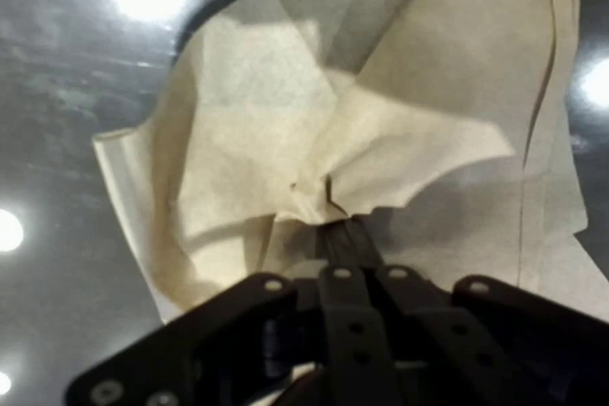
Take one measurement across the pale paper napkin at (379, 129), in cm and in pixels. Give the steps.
True size ≈ 14.8 cm
Opposite edges: (96, 148), (564, 117)
Size in the image = √((564 − 96)² + (148 − 117)²) = 469 px
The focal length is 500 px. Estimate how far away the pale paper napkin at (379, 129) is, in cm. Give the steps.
Depth = focal length × true size ÷ size in the image = 500 × 14.8 ÷ 469 = 15.8 cm
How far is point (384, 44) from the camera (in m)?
0.15
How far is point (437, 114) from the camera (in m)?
0.15
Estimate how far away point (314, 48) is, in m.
0.15
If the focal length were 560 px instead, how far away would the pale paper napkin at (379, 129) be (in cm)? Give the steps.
Depth = focal length × true size ÷ size in the image = 560 × 14.8 ÷ 469 = 17.7 cm
